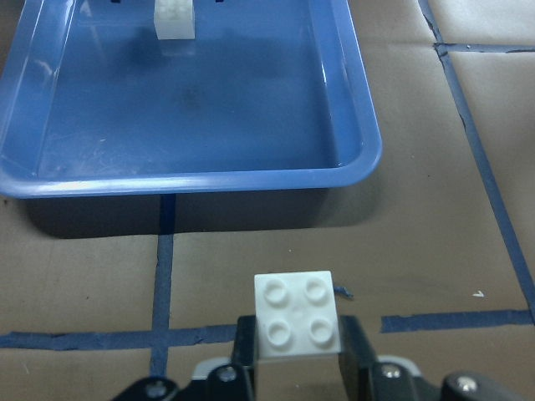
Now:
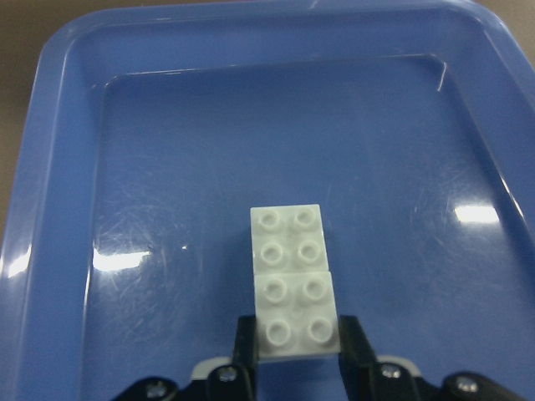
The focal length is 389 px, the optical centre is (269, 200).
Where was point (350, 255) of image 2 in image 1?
[212, 31]
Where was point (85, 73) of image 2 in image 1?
out of view
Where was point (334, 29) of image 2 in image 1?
out of view
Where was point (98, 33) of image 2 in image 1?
out of view
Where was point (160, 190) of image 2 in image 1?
out of view
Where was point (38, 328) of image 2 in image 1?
[43, 29]
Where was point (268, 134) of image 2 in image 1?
out of view
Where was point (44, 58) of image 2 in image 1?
out of view
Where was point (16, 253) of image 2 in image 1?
out of view
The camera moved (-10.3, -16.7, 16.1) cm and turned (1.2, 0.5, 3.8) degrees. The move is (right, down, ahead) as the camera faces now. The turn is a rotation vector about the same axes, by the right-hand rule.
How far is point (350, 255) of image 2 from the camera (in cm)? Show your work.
In image 1: (212, 31)
Lens distortion: small
Corrected for the turn = (212, 31) rotated by (-1.2, -0.5, -3.8) degrees = (198, 45)
Disparity in y = 45 − 255 = -210 px
Pixels from centre = 45 − 200 = -155 px
Depth = (focal length × move down − pixels from centre × move ahead) / disparity = (389 × (-16.7) − (-155) × 16.1) / (-210) = (-6496.3 − (-2495.5)) / (-210) = -4000.8 / (-210) = 19.1 cm
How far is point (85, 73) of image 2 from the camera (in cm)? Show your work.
In image 1: out of view, so can't triangulate
Estimated depth ≈ 22.4 cm
